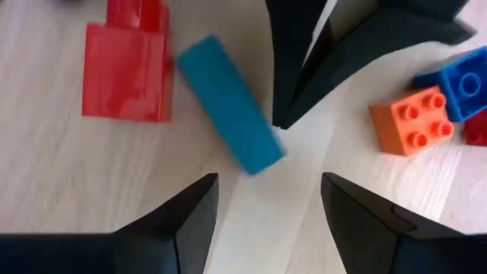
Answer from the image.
Question: Suppose the orange block located at (413, 125) gets towed away from the blue block located at (207, 67). Which side of the orange block located at (413, 125) is at the front, left or right?
Answer: Right

Question: Turning the image 90 degrees counterclockwise, in which half would the red block located at (129, 61) land, top or bottom?
Answer: Bottom

Question: Would the orange block located at (413, 125) have to move leftward in the image to sit directly above or below the blue block located at (207, 67)?
Answer: Yes

